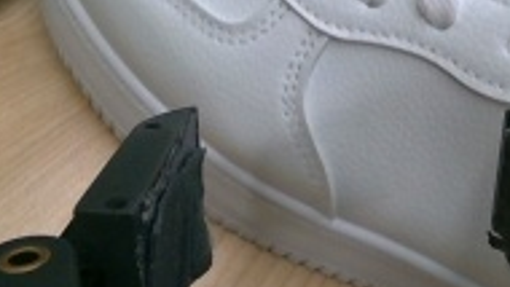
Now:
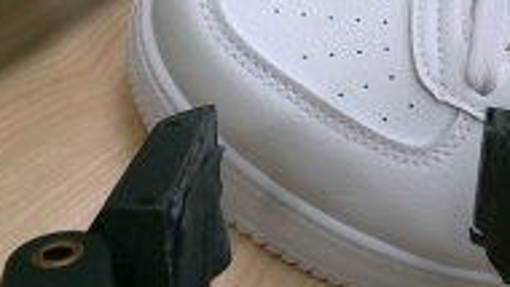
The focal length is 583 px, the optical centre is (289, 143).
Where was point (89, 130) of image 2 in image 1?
[44, 92]
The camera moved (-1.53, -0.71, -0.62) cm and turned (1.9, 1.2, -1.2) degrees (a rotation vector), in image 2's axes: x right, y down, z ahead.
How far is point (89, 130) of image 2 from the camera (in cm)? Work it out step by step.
Match in image 1: (44, 92)
Lens distortion: small
Corrected for the turn = (44, 92) rotated by (-1.9, -1.2, 1.2) degrees = (31, 106)
Disparity in x = 31 − 89 = -58 px
Pixels from centre = 31 − 289 = -258 px
Depth = (focal length × move right − pixels from centre × move ahead) / disparity = (583 × (-1.53) − (-258) × (-0.62)) / (-58) = (-891.99 − 159.96) / (-58) = -1051.95 / (-58) = 18.1 cm
